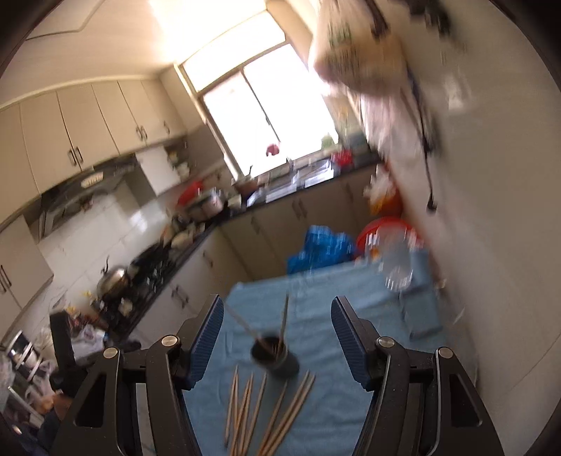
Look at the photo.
What is the distance between the camera and the loose chopsticks at [275, 413], in cm?
36.0

From where this photo was taken, how far away is the spot at pixel [208, 202], in cm?
175.5

Quick check: how far is the spot at pixel [119, 100] from the loose chopsticks at [275, 413], in cm?
218.2

In this picture, how far from the camera is the spot at pixel [410, 316], in cm?
41.5

Between the spot at pixel [262, 141] and the spot at pixel [119, 100], which is at greater depth?
spot at pixel [262, 141]

how far away is the spot at pixel [98, 193] from the camera in this shot
[cm]
125.5

